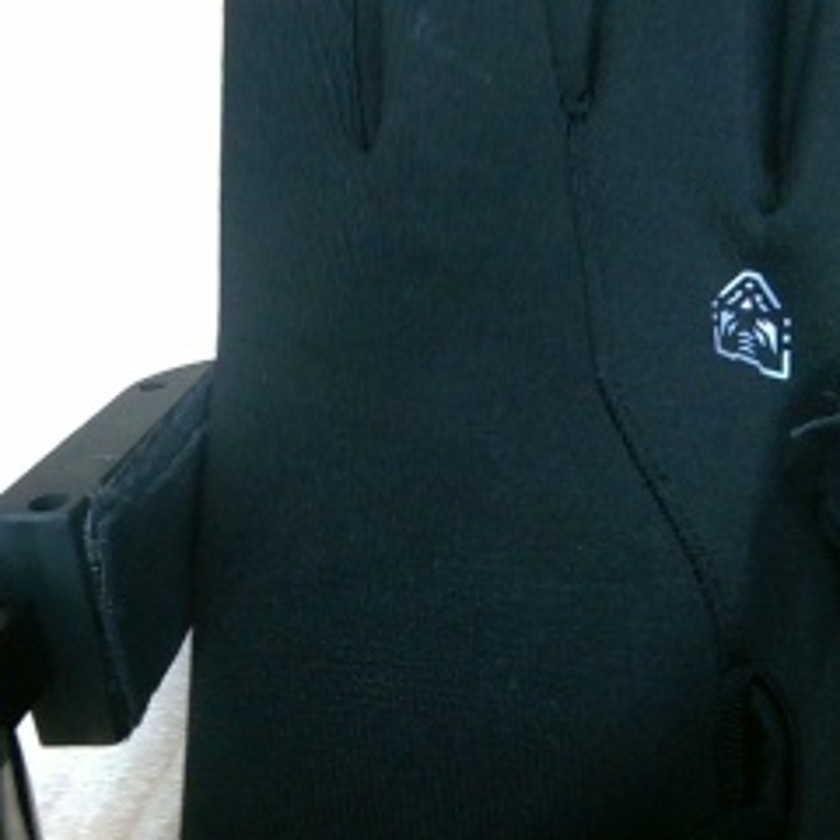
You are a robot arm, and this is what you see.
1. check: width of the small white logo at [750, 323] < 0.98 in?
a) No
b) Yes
b
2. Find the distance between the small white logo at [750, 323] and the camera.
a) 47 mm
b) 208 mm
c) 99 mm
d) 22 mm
c
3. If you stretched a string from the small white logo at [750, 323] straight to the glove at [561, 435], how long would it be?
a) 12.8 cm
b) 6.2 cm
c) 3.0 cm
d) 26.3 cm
c
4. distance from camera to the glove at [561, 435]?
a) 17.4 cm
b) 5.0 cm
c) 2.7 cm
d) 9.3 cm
d
